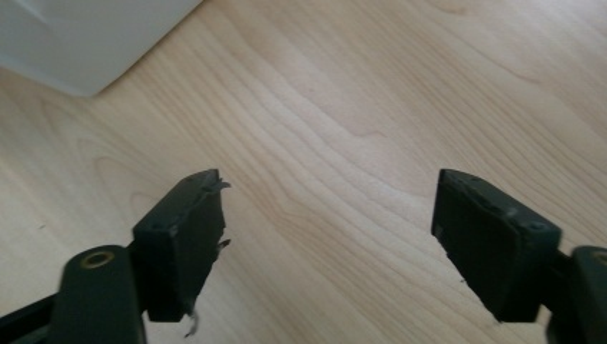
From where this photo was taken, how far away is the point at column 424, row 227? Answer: 18.2cm.
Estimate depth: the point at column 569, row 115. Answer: 19.2cm.
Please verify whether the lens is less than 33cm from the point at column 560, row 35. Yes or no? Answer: Yes.
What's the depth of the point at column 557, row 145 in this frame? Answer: 19.0cm.
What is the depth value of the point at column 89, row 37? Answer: 13.9cm.
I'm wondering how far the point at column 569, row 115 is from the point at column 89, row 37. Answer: 26.7cm.
